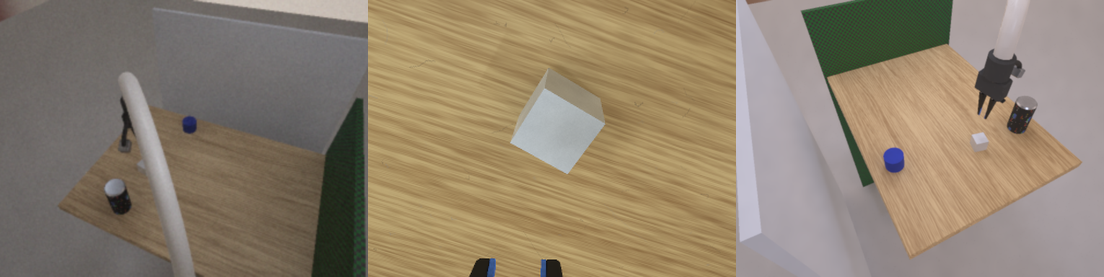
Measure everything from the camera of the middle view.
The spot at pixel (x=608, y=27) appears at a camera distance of 22.2 cm.
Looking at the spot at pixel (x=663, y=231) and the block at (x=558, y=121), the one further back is the spot at pixel (x=663, y=231).
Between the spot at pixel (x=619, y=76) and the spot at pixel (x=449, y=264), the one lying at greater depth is the spot at pixel (x=449, y=264).
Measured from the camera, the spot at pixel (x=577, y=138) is 21.3 cm away.
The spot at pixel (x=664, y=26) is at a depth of 22.1 cm.
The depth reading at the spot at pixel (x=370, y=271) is 33.4 cm.
